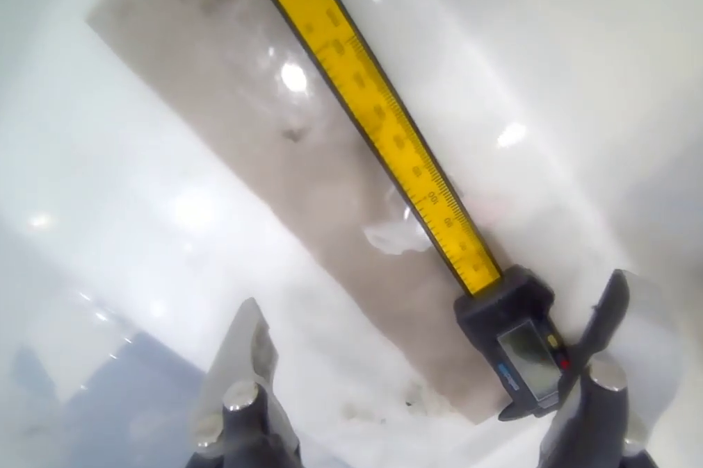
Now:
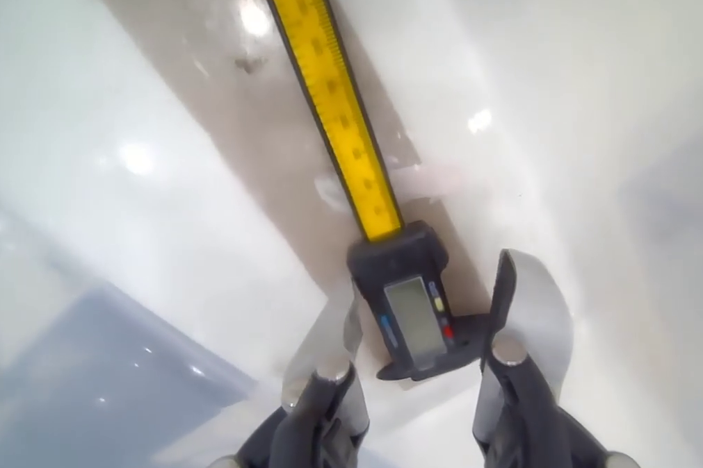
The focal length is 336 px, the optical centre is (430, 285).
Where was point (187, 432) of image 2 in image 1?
out of view
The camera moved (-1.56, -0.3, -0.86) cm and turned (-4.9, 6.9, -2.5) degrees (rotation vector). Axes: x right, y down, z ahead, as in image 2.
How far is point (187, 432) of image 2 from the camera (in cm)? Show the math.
In image 1: out of view, so can't triangulate
Estimated depth ≈ 17.4 cm
